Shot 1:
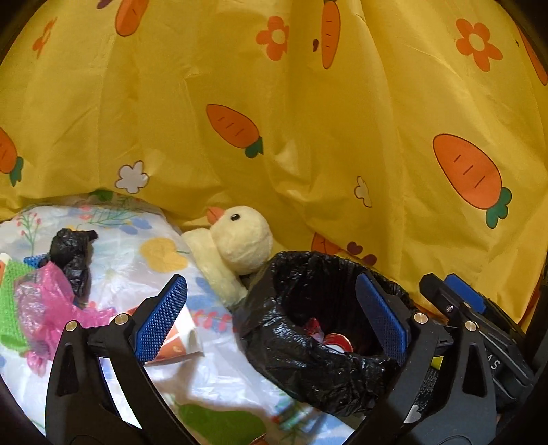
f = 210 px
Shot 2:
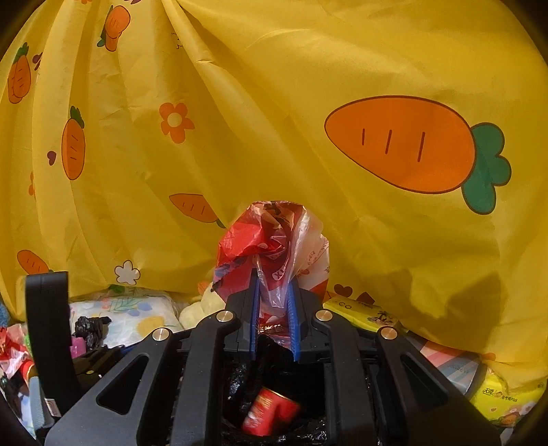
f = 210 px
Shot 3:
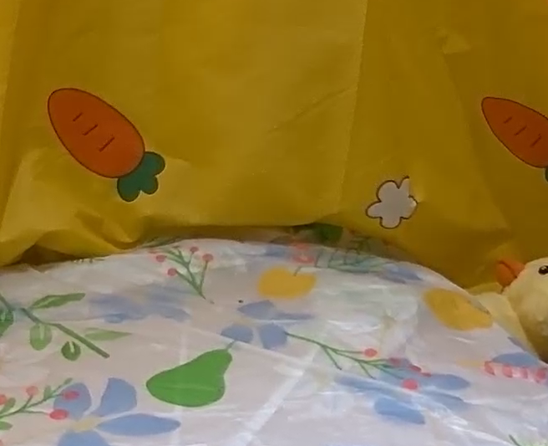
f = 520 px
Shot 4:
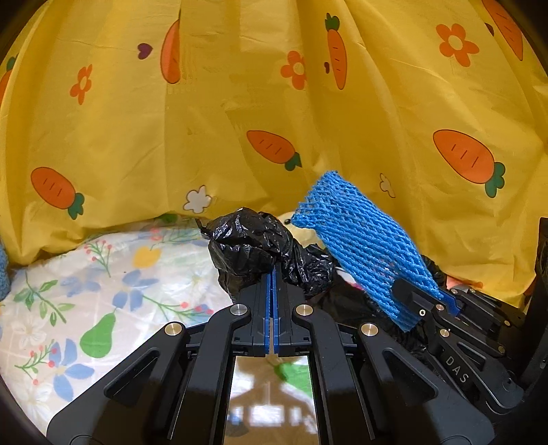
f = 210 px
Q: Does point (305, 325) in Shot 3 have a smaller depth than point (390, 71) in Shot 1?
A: no
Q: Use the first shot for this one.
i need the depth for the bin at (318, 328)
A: 34.4 cm
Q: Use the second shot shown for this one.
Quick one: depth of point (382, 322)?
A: 29.2 cm
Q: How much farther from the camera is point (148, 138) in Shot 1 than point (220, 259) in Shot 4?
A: 19.0 cm
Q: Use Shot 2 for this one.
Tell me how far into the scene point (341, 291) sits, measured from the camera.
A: 36.2 cm
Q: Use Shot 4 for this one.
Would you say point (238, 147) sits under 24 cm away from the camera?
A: no
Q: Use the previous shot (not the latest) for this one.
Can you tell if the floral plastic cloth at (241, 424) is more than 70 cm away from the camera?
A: no
